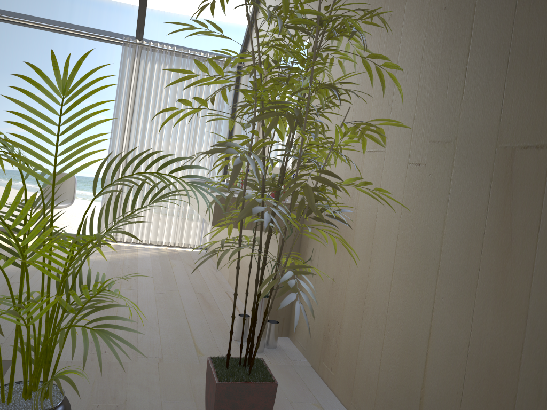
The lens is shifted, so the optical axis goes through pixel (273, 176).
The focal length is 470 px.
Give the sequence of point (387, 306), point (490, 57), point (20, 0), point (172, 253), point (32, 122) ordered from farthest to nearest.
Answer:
point (20, 0), point (172, 253), point (387, 306), point (490, 57), point (32, 122)

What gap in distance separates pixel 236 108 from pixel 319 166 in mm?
3877

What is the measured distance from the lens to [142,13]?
470 centimetres

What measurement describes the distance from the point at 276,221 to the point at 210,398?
2.19 feet

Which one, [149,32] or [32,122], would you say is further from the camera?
[149,32]

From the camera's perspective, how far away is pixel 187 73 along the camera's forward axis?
1.42 metres

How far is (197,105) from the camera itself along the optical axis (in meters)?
5.06

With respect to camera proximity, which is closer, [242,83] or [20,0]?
[242,83]

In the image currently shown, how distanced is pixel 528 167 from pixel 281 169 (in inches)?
29.0

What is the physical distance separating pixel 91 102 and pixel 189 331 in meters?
13.2

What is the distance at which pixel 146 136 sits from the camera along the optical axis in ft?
16.1

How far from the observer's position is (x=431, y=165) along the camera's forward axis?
162cm

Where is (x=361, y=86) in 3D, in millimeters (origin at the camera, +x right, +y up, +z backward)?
(418, 428, -2235)

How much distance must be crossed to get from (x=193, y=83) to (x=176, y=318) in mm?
1780

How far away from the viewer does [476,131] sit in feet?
4.69

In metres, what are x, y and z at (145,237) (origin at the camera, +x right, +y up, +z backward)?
(-1.34, -0.64, -4.95)

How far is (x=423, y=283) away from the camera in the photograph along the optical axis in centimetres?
158

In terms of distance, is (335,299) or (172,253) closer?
(335,299)

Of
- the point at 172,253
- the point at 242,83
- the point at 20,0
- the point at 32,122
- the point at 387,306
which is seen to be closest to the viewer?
the point at 32,122

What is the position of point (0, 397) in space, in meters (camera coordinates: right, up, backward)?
(-0.76, -0.61, -1.31)

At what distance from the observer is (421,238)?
5.33 ft

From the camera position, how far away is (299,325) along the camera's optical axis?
2598 mm

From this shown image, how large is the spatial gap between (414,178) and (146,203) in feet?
12.1
